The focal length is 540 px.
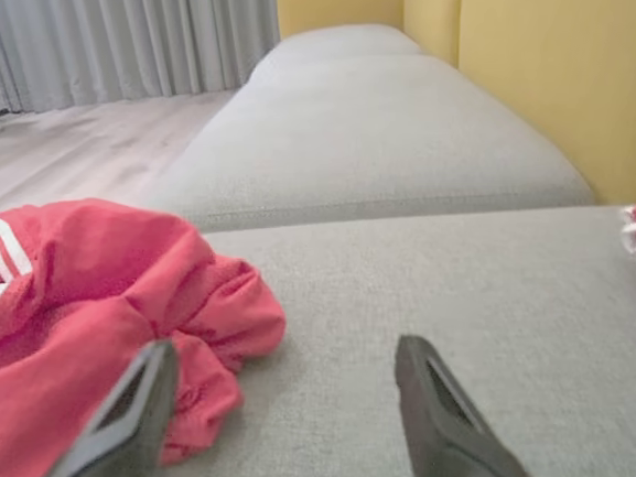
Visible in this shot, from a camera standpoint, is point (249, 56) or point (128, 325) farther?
point (249, 56)

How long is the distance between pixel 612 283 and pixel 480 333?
9.8 centimetres

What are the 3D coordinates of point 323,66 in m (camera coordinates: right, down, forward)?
(0.009, -0.398, 1.341)

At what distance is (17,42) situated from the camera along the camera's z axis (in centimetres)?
358.0

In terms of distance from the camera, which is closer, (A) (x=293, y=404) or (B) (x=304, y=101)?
(A) (x=293, y=404)

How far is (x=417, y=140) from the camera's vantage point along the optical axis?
2.325 ft

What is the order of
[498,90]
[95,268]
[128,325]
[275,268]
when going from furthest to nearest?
[498,90], [275,268], [95,268], [128,325]

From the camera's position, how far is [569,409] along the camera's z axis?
0.227 m

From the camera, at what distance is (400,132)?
74.0 cm

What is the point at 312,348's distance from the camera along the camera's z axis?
272 mm

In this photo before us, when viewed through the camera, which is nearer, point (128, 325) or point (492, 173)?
point (128, 325)

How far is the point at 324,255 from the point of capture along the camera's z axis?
0.376 meters

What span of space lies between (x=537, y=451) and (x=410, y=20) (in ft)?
7.542

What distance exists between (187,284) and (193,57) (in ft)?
11.954

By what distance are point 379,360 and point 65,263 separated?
0.490ft

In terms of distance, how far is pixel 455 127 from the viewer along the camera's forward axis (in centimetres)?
76.5

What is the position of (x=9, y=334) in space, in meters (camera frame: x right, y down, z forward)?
(-0.120, 0.037, 0.200)

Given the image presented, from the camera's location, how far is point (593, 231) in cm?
39.8

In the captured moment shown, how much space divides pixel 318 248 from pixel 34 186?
1.947 metres

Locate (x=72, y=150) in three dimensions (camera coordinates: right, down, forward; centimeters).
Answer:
(-113.7, -40.7, 250.8)

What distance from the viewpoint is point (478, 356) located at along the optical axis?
0.259 meters

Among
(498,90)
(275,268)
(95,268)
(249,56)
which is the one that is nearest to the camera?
(95,268)

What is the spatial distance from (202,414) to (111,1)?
3.831 m
